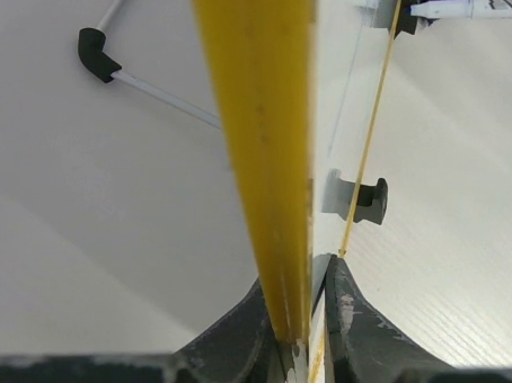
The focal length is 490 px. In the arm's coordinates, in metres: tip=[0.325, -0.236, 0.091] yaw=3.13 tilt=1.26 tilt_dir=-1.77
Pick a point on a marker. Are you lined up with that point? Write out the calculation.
Marker: pixel (510, 6)
Spot straight below the gripper: (204, 300)
Offset right in the picture: about 0.103 m
Offset up in the picture: about 0.132 m
Picture right, in the arm's axes = (cos(yaw), sin(yaw)) = (cos(3.13), sin(3.13)) = (-1.000, 0.012)
Picture up, in the arm's axes = (-sin(yaw), cos(yaw)) = (-0.012, -1.000)
Move = offset right * picture right + offset up * picture up = 0.103 * (-1.000, 0.012) + 0.132 * (-0.012, -1.000) = (-0.105, -0.131) m
Goal = tip + move = (0.325, -0.236) + (-0.105, -0.131) = (0.220, -0.367) m
Length of the move = sqrt((-0.105)^2 + (-0.131)^2) = 0.168 m
Lined up (within 0.02 m)? 0.168 >= 0.02, so no
